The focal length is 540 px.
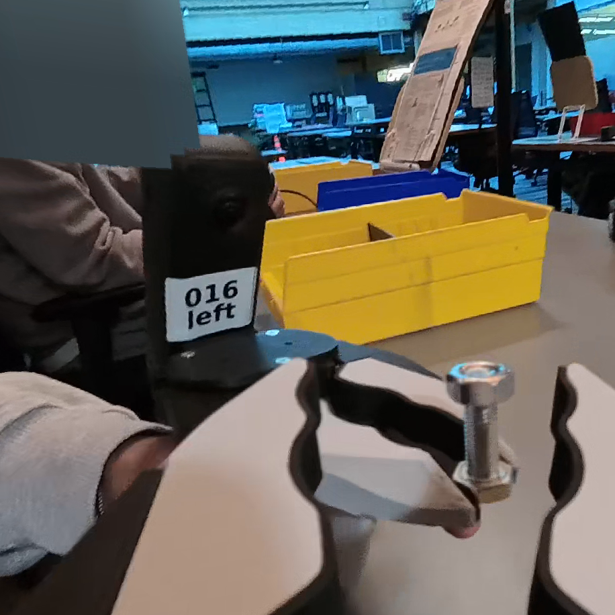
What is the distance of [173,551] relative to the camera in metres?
0.079

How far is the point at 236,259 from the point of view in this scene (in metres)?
0.246

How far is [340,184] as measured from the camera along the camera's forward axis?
4.073ft

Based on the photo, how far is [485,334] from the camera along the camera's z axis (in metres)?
0.522

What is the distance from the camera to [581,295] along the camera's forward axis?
58.0 cm

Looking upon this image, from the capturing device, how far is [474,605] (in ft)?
0.732

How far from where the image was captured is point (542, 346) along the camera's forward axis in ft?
1.548

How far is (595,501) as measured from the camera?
0.244 ft

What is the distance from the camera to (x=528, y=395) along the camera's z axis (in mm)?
391
